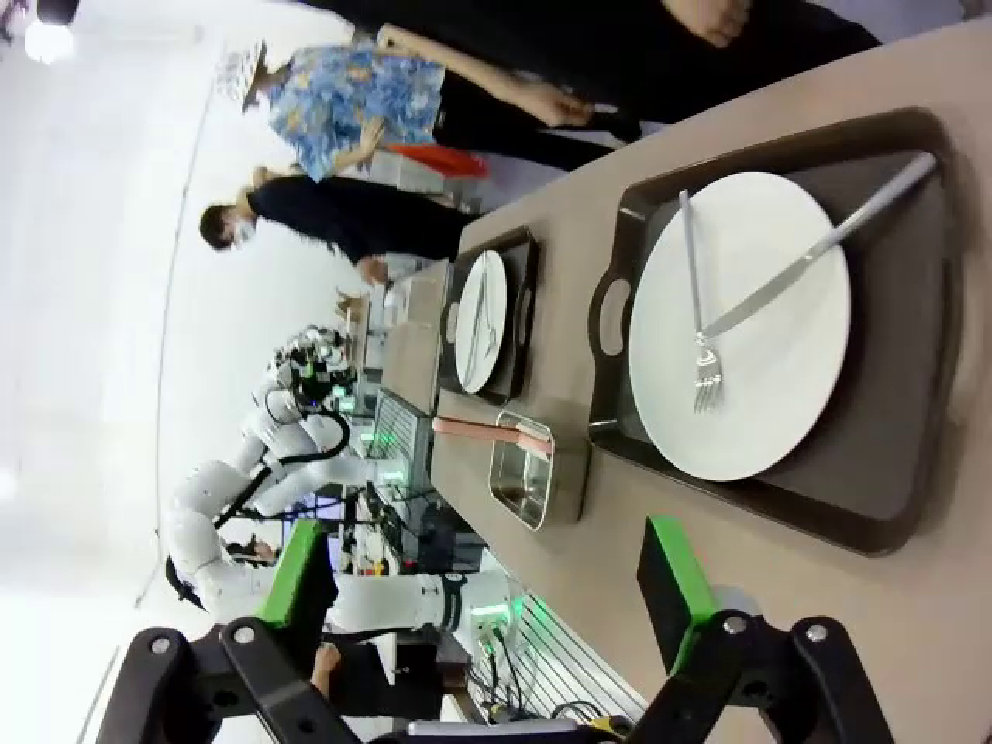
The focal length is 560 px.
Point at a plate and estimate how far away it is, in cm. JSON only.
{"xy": [481, 309], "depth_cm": 106.0}
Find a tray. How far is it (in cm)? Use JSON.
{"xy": [853, 487], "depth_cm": 32.7}
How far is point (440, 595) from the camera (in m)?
1.094
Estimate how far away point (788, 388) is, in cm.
37.8
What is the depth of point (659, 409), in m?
0.515
